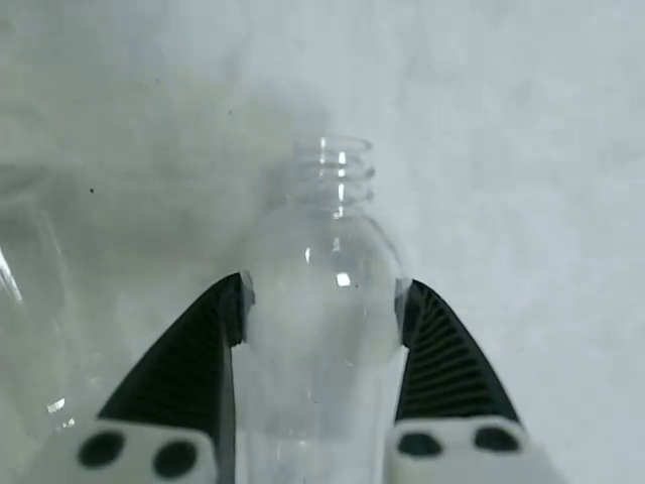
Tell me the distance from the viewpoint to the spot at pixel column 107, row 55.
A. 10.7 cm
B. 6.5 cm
A. 10.7 cm
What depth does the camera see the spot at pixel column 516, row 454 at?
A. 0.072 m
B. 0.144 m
A. 0.072 m
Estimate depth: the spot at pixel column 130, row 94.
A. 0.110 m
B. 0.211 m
A. 0.110 m
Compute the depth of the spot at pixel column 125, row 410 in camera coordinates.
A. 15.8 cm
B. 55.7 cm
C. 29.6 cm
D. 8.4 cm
D. 8.4 cm
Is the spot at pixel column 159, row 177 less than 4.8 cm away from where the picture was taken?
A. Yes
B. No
B. No
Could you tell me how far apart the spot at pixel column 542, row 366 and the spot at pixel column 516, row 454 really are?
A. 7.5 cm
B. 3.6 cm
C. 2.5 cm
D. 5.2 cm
A. 7.5 cm
